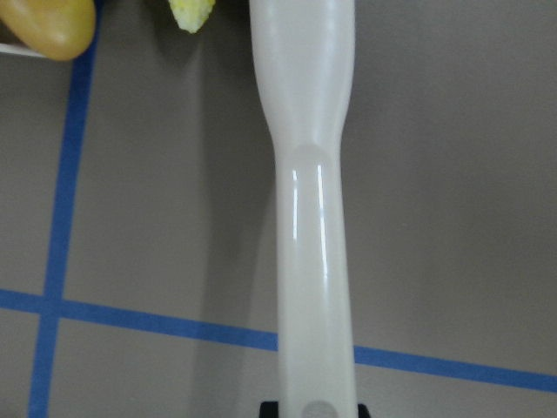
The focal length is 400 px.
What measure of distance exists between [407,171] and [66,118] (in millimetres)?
177

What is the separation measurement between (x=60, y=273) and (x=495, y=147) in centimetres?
24.0

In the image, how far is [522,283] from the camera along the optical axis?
22.6 cm

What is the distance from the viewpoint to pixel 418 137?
213 mm

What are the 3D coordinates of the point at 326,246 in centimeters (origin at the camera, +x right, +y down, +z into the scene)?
(1.6, 1.3, 13.5)

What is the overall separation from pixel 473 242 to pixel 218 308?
0.471ft

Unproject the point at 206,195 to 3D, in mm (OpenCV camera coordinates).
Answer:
(-38, -6, 209)

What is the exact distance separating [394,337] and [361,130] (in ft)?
0.380

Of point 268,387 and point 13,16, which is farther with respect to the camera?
point 268,387

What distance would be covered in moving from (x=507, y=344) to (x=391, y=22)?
0.621ft

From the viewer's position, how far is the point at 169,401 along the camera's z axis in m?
0.220

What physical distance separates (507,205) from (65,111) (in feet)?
0.777

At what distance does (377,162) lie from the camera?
0.699 feet

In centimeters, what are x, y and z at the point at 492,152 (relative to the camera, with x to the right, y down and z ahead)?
(11.4, -3.0, 21.6)

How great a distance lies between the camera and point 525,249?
22.4 cm

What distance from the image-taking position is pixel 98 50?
0.197 meters

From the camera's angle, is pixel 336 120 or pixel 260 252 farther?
pixel 260 252

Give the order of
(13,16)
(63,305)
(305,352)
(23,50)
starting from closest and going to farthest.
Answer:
(305,352) → (13,16) → (23,50) → (63,305)

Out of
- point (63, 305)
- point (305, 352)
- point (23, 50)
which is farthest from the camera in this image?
point (63, 305)

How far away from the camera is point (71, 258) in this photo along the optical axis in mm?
209

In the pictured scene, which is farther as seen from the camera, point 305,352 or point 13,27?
point 13,27

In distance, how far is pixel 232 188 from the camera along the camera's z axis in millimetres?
210

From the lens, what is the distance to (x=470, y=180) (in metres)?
0.217
